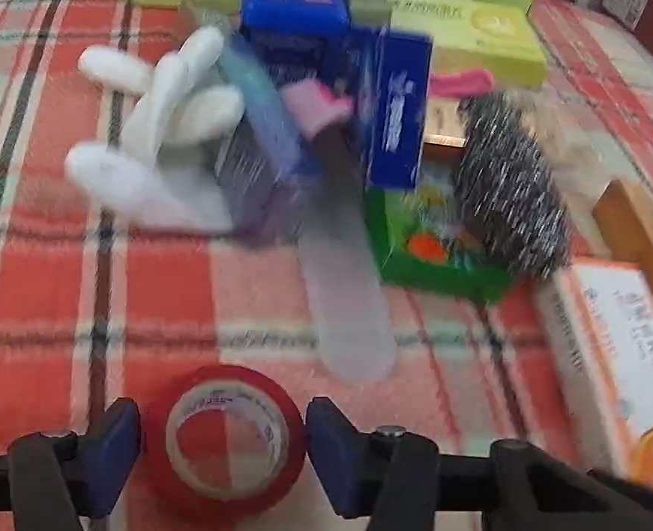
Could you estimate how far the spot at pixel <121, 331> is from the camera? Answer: approximately 18.0 cm
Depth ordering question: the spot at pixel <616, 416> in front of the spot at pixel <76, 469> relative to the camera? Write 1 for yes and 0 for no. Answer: 0
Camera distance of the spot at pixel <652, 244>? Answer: approximately 25.6 cm
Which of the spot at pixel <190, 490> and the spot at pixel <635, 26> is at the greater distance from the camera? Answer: the spot at pixel <635, 26>
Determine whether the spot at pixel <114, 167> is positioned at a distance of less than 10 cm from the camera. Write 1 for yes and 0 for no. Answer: 0
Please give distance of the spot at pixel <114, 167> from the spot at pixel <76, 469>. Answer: approximately 11.7 cm
